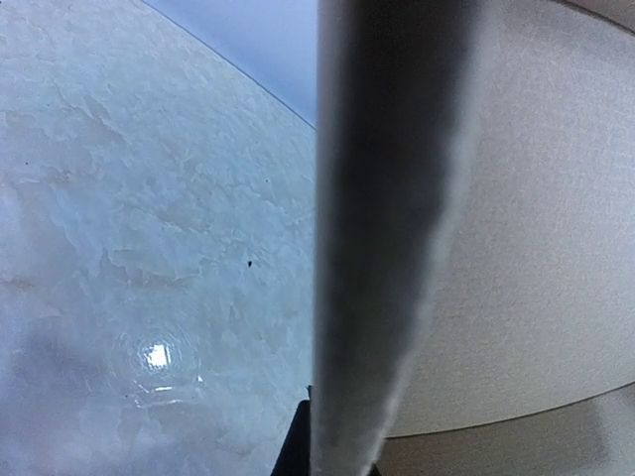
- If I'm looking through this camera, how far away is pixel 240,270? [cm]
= 29.4
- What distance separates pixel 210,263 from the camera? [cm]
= 26.7
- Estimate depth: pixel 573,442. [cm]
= 13.2
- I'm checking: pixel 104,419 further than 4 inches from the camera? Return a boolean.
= True
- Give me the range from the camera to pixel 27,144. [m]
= 0.156
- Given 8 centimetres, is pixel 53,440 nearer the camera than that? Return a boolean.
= False
